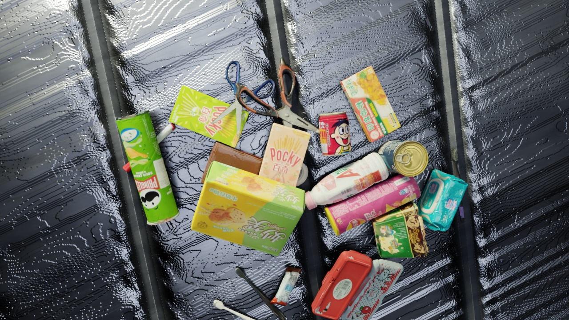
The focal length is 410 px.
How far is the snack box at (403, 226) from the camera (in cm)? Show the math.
Edges: (373, 228), (424, 228)
Actual size ≈ 11.8 cm
Size in pixels = 424 - 373 = 51 px
Depth = focal length · actual size / size in pixels = 410 · 11.8 / 51 = 94.9 cm
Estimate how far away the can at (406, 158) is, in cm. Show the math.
Edges: (378, 153), (428, 153)
Actual size ≈ 11.1 cm
Size in pixels = 428 - 378 = 50 px
Depth = focal length · actual size / size in pixels = 410 · 11.1 / 50 = 91.0 cm
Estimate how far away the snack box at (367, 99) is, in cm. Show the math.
Edges: (355, 73), (385, 135)
Actual size ≈ 15.7 cm
Size in pixels = √((385 - 355)² + (135 - 73)²) = 69 px
Depth = focal length · actual size / size in pixels = 410 · 15.7 / 69 = 93.3 cm
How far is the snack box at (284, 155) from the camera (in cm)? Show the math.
Edges: (295, 128), (280, 182)
Actual size ≈ 12.2 cm
Size in pixels = √((295 - 280)² + (182 - 128)²) = 56 px
Depth = focal length · actual size / size in pixels = 410 · 12.2 / 56 = 89.3 cm
